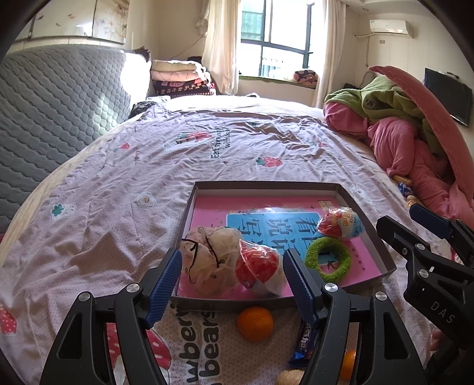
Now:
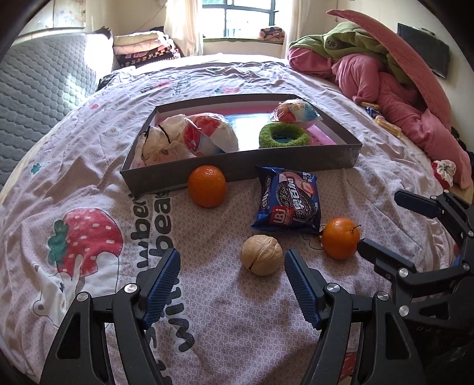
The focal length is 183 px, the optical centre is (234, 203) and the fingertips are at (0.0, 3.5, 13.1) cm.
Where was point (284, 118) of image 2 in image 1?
[331, 232]
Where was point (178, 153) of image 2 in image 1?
[226, 276]
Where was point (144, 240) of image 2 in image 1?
[192, 360]
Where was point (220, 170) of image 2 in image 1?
[269, 311]
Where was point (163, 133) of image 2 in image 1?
[212, 253]
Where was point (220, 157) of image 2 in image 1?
[270, 301]
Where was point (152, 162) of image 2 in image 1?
[200, 287]
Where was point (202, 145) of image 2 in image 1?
[255, 287]
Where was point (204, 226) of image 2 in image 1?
[248, 356]
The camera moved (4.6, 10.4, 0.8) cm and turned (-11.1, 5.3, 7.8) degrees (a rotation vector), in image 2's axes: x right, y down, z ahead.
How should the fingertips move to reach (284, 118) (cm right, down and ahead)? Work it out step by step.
In image 1: (331, 232)
Lens distortion: too large to triangulate
Depth by eye ≈ 24.8 cm
Right of the camera ≈ 7.6 cm
Down from the camera ≈ -12.9 cm
Offset = (right, down, depth) - fingertips = (7.6, -12.9, 24.8) - (0.0, 3.5, 13.1) = (7.6, -16.4, 11.7) cm
Between the fingers? no
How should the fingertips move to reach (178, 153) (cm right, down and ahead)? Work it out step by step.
In image 1: (226, 276)
Lens distortion: too large to triangulate
Depth by eye ≈ 19.6 cm
Right of the camera ≈ -6.4 cm
Down from the camera ≈ -5.7 cm
Offset = (right, down, depth) - fingertips = (-6.4, -5.7, 19.6) - (0.0, 3.5, 13.1) = (-6.4, -9.2, 6.5) cm
Between the fingers? no
